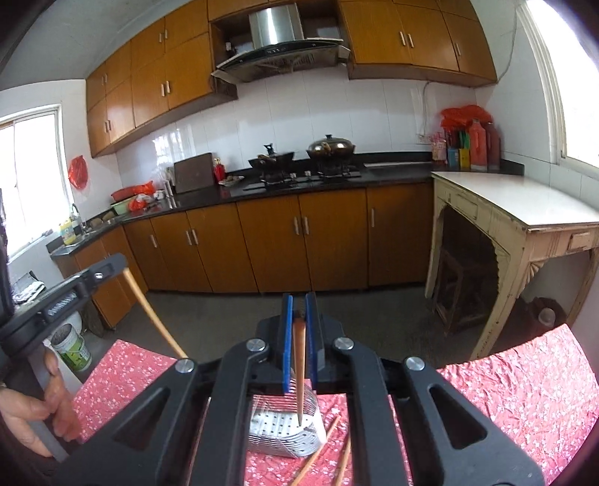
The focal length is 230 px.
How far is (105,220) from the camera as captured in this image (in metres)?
1.647

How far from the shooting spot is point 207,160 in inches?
65.50

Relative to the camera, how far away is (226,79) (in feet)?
4.027

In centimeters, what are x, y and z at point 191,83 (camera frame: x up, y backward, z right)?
(106.7, -113.0, -71.2)

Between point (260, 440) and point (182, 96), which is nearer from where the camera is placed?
point (260, 440)

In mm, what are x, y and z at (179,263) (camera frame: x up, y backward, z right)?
(-145, -1523, -871)

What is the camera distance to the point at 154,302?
5.209 feet

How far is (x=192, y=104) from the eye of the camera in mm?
1279

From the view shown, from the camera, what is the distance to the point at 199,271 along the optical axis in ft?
5.003

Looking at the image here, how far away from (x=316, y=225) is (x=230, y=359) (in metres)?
1.205

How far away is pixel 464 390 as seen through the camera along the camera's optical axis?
0.811 feet

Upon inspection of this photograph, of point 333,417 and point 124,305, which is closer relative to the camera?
point 333,417

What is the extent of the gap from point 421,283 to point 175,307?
69.81 inches

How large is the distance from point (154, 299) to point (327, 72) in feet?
7.393

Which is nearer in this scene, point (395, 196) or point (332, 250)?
point (395, 196)

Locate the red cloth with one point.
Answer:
[506, 393]

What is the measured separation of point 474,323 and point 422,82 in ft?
5.480

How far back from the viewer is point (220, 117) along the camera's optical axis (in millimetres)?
1551
